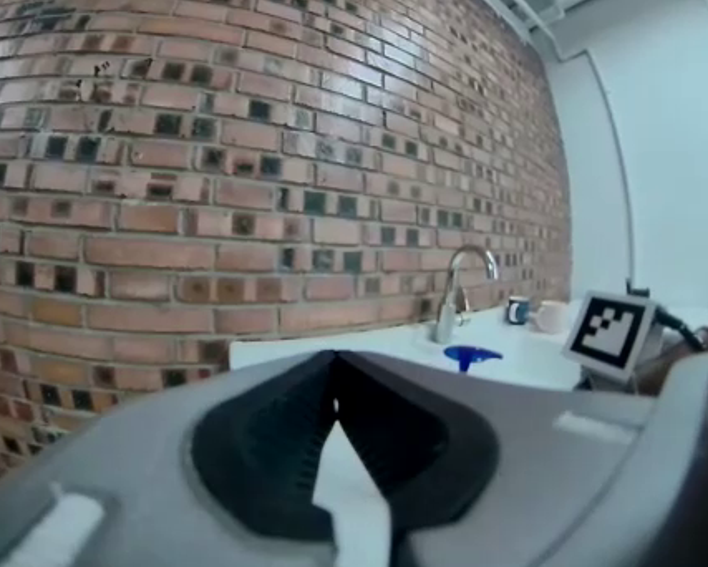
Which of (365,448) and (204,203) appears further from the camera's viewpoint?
(204,203)

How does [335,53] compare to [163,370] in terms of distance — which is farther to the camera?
[335,53]

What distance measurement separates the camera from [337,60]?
17.59 inches

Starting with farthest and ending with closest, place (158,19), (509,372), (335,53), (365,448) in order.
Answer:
(509,372) → (335,53) → (158,19) → (365,448)

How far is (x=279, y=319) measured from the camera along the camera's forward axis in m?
0.48

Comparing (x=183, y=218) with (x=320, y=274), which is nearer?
(x=183, y=218)

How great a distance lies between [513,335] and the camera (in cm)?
73.6

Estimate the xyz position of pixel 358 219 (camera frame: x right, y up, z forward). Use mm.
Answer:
(13, 140, 540)

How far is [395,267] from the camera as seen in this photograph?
0.61 meters

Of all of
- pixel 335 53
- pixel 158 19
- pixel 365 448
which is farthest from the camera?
pixel 335 53

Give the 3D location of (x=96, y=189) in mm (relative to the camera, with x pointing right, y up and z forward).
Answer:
(-435, 137, 273)

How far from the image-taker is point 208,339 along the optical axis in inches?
16.59

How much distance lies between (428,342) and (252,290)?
1.446ft

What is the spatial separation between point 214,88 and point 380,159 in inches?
15.72

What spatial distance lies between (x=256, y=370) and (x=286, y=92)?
0.54 meters

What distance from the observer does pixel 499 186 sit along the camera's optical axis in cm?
81.8

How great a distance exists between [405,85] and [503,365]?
821 mm

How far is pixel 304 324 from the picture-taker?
51.3 centimetres

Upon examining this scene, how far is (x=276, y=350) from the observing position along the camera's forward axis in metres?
0.47

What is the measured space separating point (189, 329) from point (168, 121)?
1.265ft

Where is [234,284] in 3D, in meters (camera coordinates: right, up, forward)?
(-0.218, -0.007, 0.430)

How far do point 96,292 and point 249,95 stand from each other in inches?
18.59

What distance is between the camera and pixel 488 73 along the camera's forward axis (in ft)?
2.49
